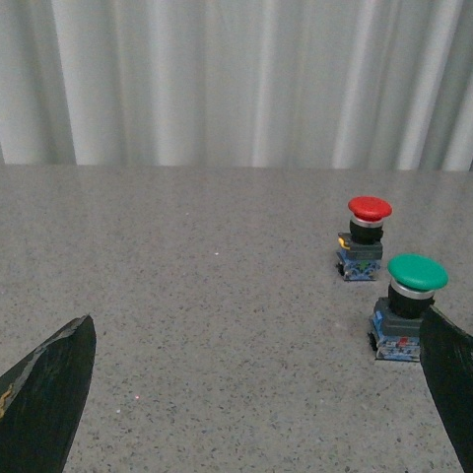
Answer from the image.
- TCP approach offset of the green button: 5.7 inches
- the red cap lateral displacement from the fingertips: Right: 5.1 inches
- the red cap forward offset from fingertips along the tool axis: 9.7 inches
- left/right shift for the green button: Right: 5.1 inches
